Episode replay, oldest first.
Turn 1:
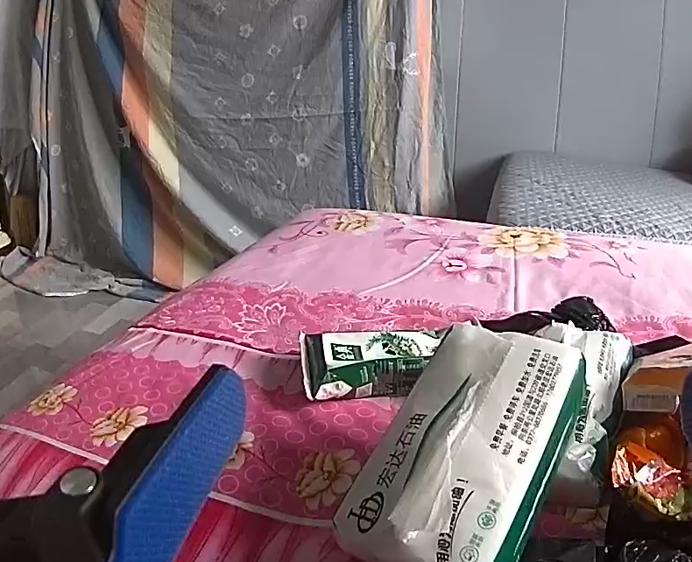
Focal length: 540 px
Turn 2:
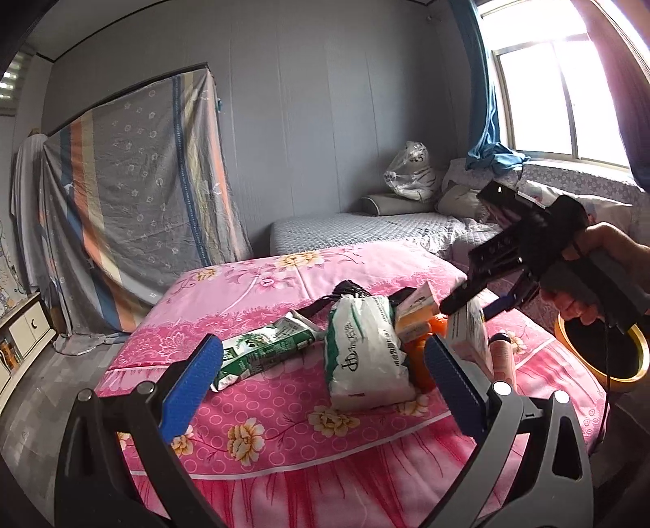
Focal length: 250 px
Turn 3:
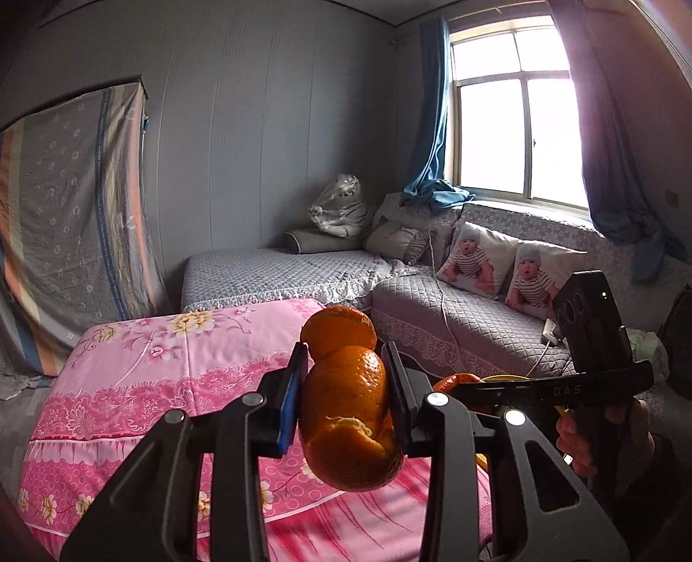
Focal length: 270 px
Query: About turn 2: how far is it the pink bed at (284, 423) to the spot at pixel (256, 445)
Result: 0.04 m.
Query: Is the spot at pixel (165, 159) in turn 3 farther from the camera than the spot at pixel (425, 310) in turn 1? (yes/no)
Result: Yes.
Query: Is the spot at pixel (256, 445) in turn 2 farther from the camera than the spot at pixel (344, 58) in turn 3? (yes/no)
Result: No.
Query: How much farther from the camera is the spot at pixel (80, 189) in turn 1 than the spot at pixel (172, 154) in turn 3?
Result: 0.58 m.
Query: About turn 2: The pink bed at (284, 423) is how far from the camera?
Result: 0.21 m.
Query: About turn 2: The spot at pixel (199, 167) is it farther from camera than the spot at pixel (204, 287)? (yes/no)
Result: Yes.
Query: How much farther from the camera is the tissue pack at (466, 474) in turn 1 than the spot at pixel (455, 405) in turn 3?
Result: 0.18 m.
